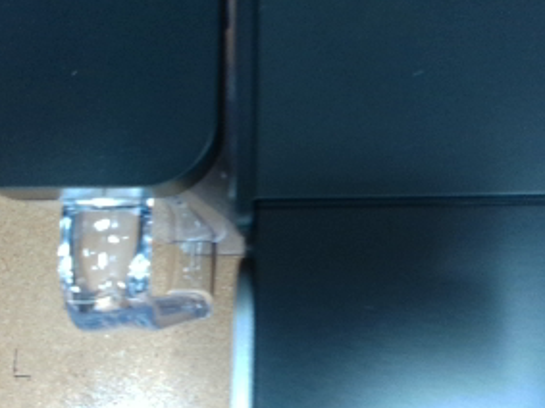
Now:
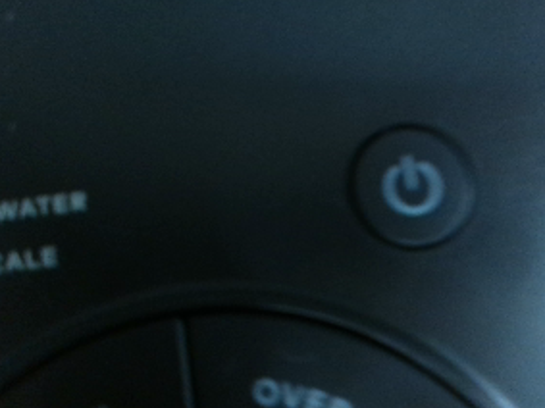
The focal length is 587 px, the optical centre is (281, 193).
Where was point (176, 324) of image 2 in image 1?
out of view
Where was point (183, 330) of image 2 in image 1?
out of view
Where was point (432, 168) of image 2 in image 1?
out of view
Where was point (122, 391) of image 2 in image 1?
out of view
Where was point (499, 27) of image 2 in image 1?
out of view
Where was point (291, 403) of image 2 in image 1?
out of view
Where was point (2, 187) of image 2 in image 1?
out of view
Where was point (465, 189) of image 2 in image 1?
out of view
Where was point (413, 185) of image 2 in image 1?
out of view
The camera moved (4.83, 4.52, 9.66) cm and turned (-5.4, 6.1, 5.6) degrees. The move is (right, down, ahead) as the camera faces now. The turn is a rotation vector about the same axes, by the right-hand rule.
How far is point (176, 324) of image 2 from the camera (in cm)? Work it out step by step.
Match in image 1: out of view, so can't triangulate
Depth ≈ 5.4 cm
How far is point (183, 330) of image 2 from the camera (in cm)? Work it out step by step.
Match in image 1: out of view, so can't triangulate
Depth ≈ 5.4 cm
